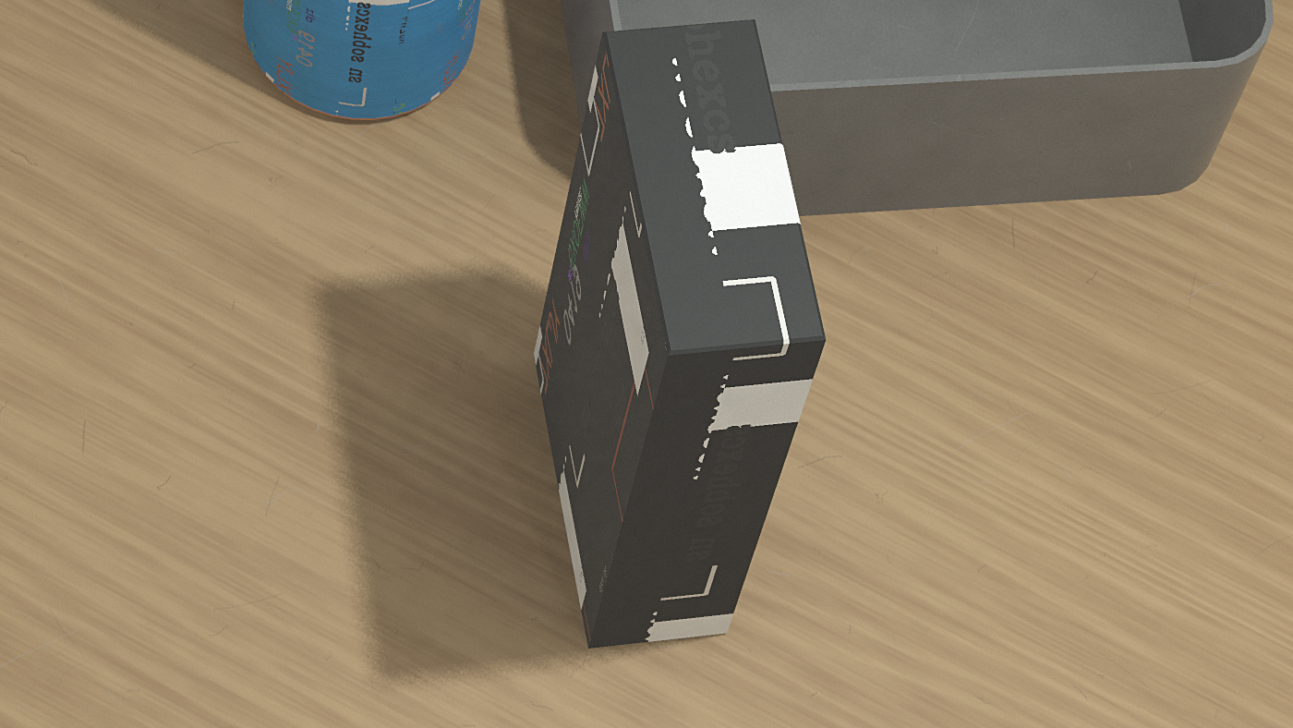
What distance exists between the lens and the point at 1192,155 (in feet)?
3.93

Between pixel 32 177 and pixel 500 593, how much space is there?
17.8 cm

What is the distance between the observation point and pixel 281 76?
118.2 cm

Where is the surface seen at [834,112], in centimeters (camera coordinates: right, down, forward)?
(5.1, -6.8, 114.7)

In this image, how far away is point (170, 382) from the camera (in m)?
1.15

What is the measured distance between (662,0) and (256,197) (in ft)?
0.44

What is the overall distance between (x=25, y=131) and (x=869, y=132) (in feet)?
0.77

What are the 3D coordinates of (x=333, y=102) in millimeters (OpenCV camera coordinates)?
(-87, -73, 1180)

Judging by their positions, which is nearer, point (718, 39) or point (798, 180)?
point (718, 39)

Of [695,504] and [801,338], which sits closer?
[801,338]

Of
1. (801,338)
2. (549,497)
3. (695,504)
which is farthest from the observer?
(549,497)

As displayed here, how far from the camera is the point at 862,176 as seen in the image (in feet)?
3.87

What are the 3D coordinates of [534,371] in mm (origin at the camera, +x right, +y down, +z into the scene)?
(-31, 2, 1161)

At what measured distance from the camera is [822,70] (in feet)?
3.99

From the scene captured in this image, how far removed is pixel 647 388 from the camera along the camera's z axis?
1.01 meters

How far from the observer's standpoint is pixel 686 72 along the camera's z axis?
3.333ft

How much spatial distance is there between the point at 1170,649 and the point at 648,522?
0.17 metres

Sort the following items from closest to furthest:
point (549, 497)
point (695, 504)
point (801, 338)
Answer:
point (801, 338) → point (695, 504) → point (549, 497)

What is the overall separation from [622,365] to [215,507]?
0.489ft

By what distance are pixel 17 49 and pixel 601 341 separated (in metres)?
0.23

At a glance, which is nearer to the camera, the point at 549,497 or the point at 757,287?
the point at 757,287

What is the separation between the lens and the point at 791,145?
1159 mm

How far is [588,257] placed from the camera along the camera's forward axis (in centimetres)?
106.6
